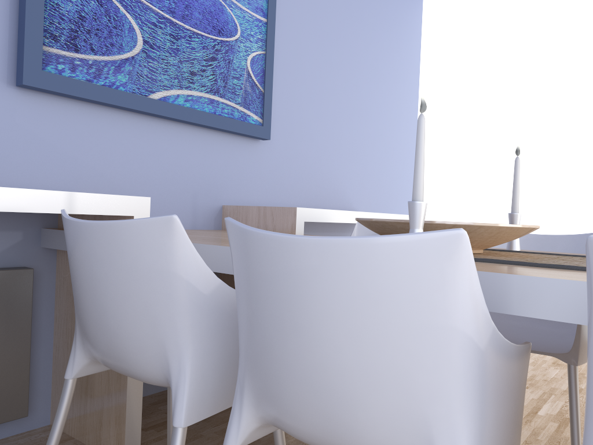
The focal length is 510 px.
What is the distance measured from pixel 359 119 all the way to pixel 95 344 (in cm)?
268

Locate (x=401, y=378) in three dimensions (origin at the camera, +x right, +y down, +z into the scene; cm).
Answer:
(14, 22, 71)

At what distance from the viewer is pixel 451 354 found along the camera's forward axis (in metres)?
0.69

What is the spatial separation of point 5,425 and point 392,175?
297 cm

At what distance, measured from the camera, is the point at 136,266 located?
3.43 feet

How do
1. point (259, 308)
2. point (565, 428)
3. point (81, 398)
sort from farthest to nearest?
point (565, 428), point (81, 398), point (259, 308)

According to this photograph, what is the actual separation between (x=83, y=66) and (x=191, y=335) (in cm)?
125

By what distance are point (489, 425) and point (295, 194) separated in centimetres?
230

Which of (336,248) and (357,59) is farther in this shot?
(357,59)

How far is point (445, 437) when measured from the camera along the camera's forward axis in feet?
2.31

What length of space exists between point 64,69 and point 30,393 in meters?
1.15

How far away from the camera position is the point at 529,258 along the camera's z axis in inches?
49.8

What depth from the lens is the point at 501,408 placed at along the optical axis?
31.1 inches

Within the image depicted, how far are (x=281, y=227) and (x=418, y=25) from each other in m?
2.72

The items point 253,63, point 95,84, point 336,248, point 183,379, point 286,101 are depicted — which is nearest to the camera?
point 336,248

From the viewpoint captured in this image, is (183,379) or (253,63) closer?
(183,379)

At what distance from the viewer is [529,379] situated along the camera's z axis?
8.85ft

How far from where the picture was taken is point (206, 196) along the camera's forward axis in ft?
8.00

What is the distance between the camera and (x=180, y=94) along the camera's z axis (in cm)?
221

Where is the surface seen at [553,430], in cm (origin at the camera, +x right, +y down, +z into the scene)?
(102, 82, 203)

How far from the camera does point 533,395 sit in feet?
8.01

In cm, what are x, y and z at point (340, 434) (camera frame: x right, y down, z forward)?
(7, 32, 78)

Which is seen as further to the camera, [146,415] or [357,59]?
[357,59]
